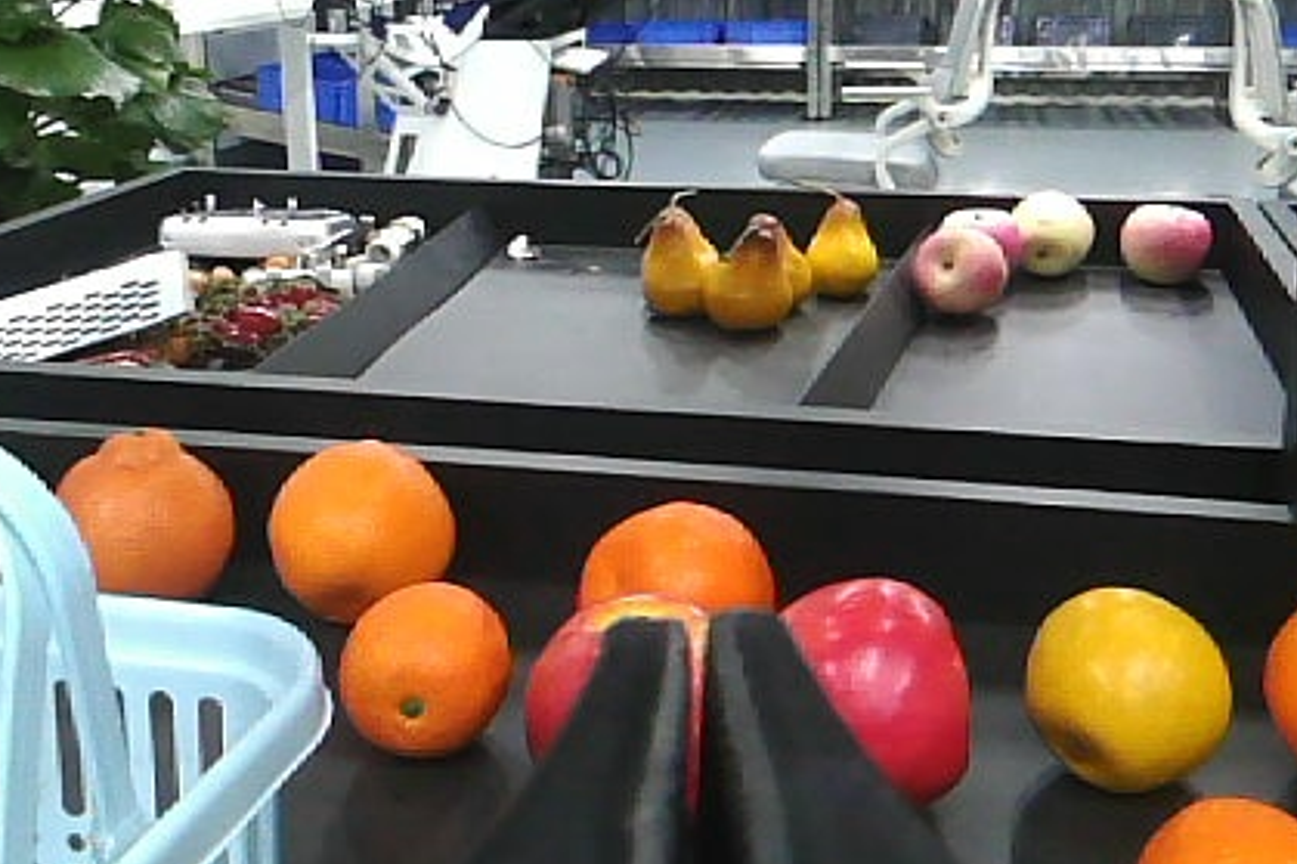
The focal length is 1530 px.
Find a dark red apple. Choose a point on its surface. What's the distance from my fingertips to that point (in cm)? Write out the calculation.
Where the fingertips would meet: at (697, 731), depth ≈ 12.0 cm
Dark red apple: at (874, 639), depth ≈ 59.9 cm
Ahead = object depth - fingertip depth = 59.9 - 12.0 = 47.9 cm
Right of the fingertips ≈ 6.9 cm
Down from the fingertips ≈ 8.4 cm
Total distance = √(ahead² + right² + down²) = √(47.9² + 6.9² + 8.4²) = 49.1 cm
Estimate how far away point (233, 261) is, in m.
1.510
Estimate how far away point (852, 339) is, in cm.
119.1
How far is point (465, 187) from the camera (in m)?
1.611
